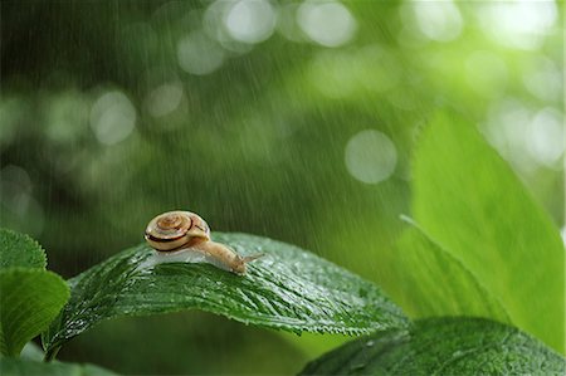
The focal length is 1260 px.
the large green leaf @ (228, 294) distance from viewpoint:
38.1 cm.
